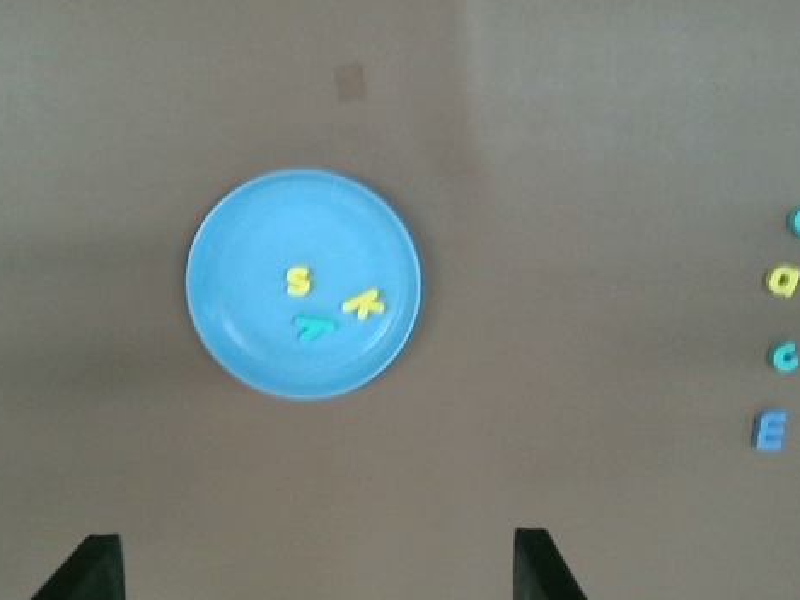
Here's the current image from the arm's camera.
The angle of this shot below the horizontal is 76°.
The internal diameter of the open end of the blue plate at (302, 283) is 0.187 m.
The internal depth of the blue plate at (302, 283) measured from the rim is 0.016 m.
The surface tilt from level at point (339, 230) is 2°.
